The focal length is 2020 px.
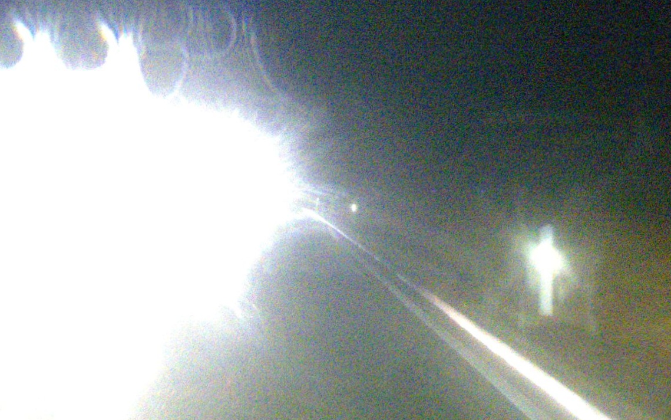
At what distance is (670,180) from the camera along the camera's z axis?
2834 centimetres

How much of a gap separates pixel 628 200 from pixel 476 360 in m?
11.9

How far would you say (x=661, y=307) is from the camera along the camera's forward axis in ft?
60.8

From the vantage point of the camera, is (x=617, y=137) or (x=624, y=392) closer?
(x=624, y=392)

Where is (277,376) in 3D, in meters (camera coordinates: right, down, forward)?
(-0.46, 1.31, 16.00)

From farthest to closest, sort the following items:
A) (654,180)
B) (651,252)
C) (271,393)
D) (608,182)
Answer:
1. (608,182)
2. (654,180)
3. (651,252)
4. (271,393)

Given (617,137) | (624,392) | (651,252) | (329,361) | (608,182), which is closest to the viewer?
(624,392)

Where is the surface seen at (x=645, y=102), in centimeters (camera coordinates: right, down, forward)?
(559, -191, 3641)

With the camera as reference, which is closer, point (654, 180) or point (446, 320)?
point (446, 320)

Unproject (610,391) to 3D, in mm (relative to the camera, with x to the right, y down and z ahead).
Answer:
(1882, 1239, 13858)

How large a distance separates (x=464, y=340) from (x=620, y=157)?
1797 centimetres

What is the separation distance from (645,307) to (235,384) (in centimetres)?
552

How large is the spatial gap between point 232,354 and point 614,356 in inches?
138

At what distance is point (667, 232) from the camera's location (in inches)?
934

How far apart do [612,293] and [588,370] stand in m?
6.32

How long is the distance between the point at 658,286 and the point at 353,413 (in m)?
7.17

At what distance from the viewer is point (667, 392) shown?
1400cm

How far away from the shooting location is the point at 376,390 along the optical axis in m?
15.2

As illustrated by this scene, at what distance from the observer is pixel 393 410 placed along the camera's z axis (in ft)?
46.1

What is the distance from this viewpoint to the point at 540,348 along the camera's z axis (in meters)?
17.6

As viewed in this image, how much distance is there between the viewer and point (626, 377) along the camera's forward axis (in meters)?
14.9

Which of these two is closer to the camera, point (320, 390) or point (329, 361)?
point (320, 390)

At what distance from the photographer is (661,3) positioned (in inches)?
1411
